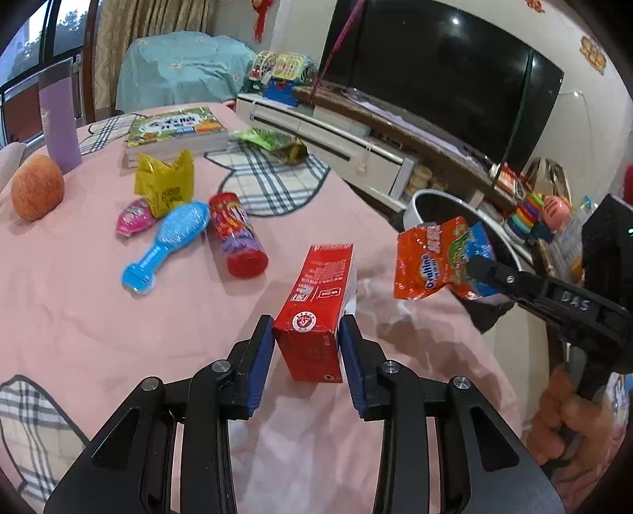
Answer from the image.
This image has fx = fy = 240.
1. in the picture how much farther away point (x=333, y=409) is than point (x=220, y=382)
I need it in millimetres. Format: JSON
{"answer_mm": 66}
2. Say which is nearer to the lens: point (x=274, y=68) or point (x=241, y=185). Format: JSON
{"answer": "point (x=241, y=185)"}
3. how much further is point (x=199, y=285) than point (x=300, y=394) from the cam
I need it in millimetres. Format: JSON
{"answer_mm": 39}
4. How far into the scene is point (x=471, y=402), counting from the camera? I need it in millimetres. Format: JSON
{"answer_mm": 54}
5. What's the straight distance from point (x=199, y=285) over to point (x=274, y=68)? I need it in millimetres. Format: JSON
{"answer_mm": 1582}
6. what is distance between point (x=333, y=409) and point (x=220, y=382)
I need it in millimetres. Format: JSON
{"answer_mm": 98}
